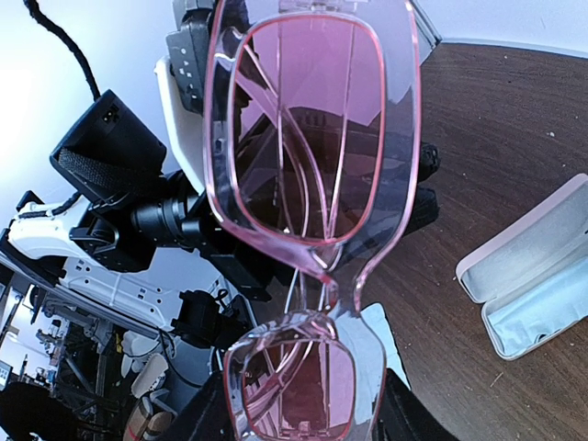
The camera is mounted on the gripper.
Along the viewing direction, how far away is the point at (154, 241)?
0.211 metres.
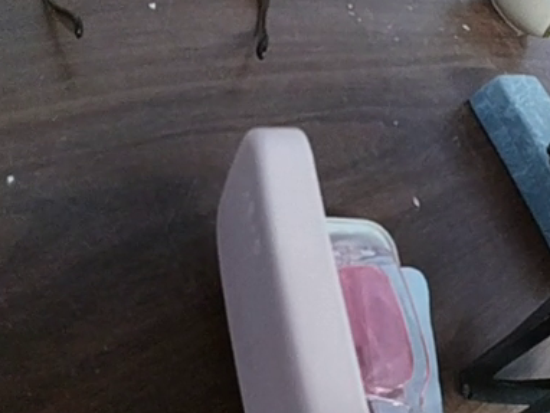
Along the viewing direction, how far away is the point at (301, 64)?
0.268 metres.
